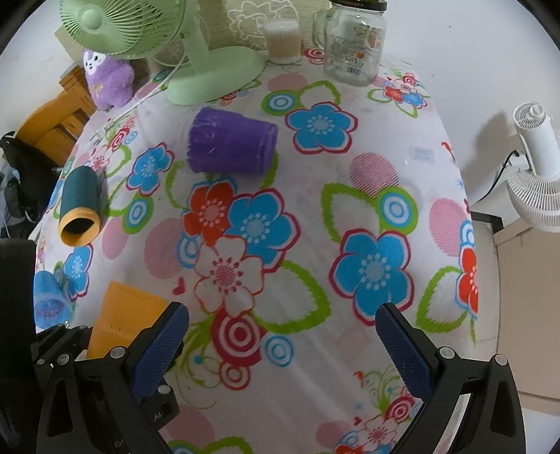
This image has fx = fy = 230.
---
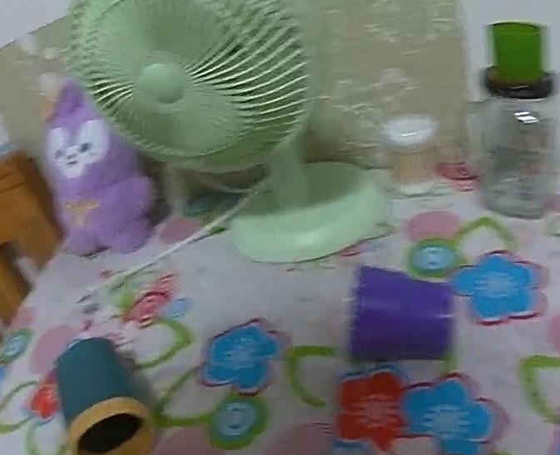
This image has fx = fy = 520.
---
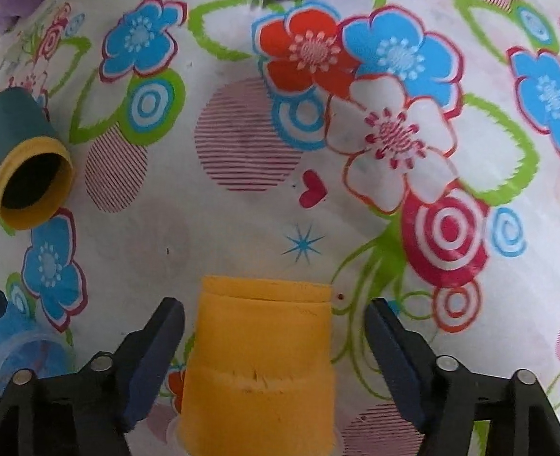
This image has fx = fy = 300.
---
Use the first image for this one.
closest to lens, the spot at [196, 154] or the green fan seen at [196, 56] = The spot at [196, 154]
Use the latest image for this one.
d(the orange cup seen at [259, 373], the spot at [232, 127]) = 0.120 meters
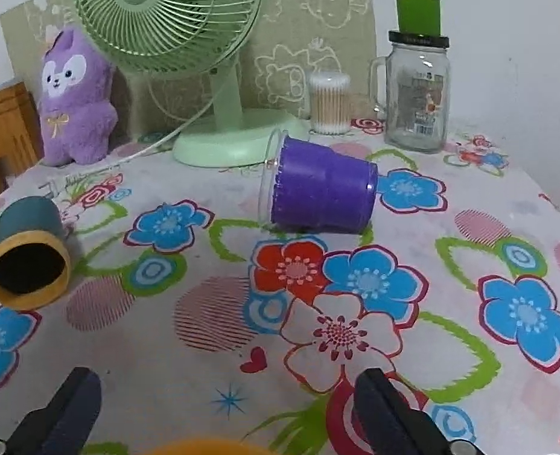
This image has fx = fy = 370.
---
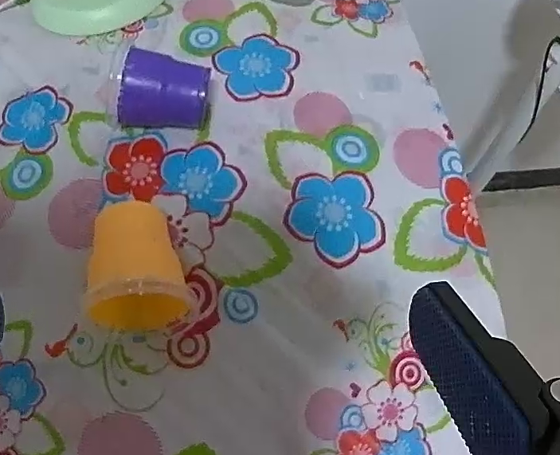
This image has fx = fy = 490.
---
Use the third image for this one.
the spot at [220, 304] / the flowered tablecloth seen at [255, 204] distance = 0.060 meters
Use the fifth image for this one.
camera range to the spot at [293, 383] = 0.330 meters
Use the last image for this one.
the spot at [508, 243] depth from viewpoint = 1.245 meters
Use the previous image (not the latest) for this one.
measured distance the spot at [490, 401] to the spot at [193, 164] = 0.379 meters
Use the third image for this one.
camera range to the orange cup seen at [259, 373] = 0.096 meters
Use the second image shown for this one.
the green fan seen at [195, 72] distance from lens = 0.361 meters
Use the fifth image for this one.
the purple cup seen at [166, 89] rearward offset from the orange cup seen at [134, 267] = 0.086 meters
